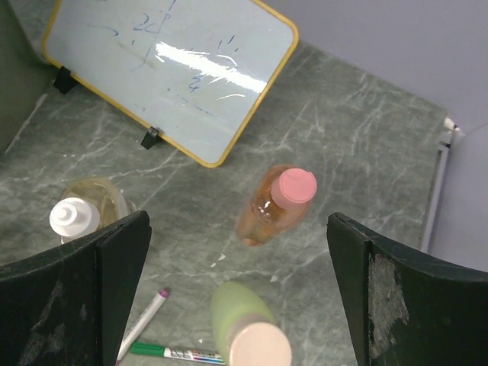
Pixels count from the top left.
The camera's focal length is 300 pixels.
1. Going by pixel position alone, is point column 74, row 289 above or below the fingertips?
below
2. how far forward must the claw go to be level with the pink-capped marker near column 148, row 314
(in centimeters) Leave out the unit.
2.5
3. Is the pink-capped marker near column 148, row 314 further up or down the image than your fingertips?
down
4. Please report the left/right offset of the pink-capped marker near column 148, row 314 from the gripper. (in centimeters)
12.3 to the left
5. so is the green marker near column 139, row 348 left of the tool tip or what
yes
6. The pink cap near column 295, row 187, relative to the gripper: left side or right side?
right
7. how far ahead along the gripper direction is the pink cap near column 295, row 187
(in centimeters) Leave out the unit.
6.5
